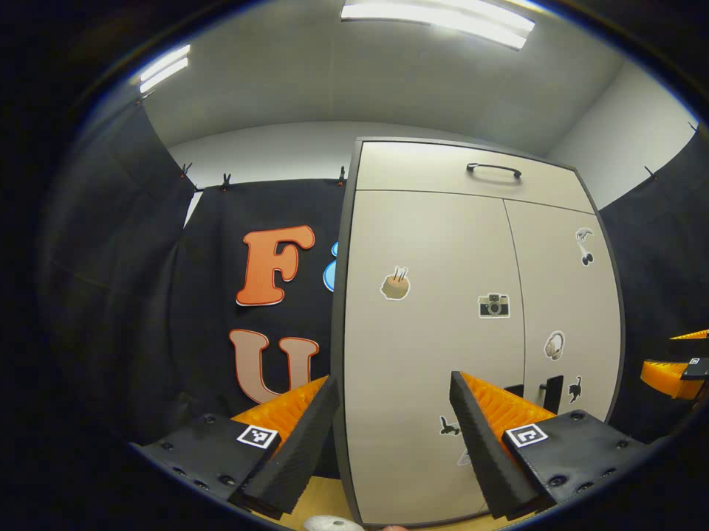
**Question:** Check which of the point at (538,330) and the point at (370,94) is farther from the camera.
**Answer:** The point at (370,94) is more distant.

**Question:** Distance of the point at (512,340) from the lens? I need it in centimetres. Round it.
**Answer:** The camera is 26 cm from the point at (512,340).

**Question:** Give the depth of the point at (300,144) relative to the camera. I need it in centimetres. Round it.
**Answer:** Approximately 167 cm.

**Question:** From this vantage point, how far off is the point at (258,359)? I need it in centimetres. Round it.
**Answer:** Approximately 67 cm.

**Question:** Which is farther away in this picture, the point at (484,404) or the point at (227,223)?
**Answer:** The point at (227,223) is more distant.

